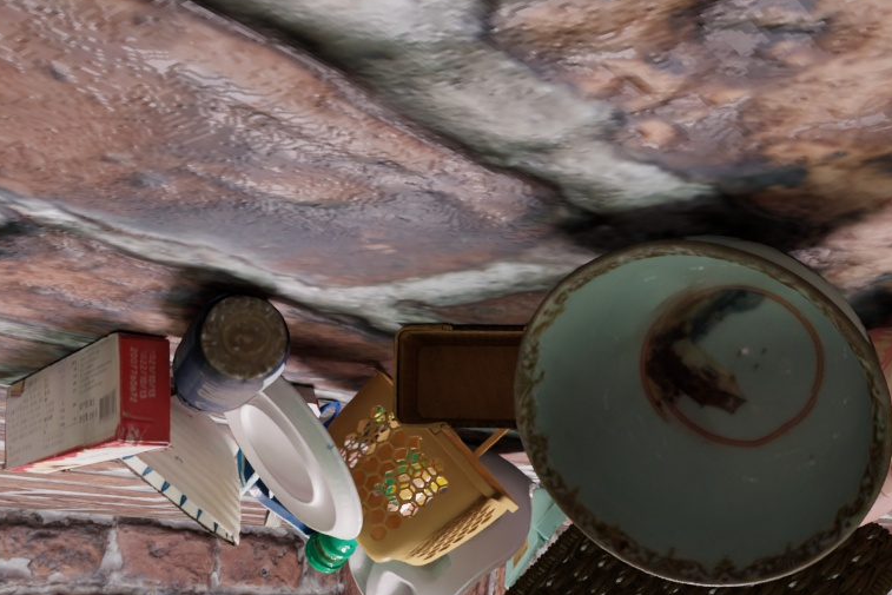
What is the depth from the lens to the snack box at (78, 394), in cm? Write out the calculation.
Opposite edges: (6, 402), (170, 401)
Real size across the line of sight: about 12.3 cm
Apparent size = sqrt((170 - 6)^2 + (402 - 401)^2) = 164 px
Focal length: about 1080 px
Depth = focal length * real size / apparent size = 1080 * 12.3 / 164 = 81.0 cm
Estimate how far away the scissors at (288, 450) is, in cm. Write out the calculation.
Opposite edges: (245, 405), (314, 501)
Real size across the line of sight: about 10.5 cm
Apparent size = sqrt((314 - 245)^2 + (501 - 405)^2) = 118 px
Depth = focal length * real size / apparent size = 1080 * 10.5 / 118 = 96.1 cm
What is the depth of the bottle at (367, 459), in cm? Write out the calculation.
Opposite edges: (308, 541), (455, 541)
Real size across the line of sight: about 14.3 cm
Apparent size = 455 - 308 = 147 px
Depth = focal length * real size / apparent size = 1080 * 14.3 / 147 = 105.1 cm
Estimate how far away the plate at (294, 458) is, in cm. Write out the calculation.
Opposite edges: (254, 396), (353, 539)
Real size across the line of sight: about 12.1 cm
Apparent size = sqrt((353 - 254)^2 + (539 - 396)^2) = 174 px
Depth = focal length * real size / apparent size = 1080 * 12.1 / 174 = 75.1 cm
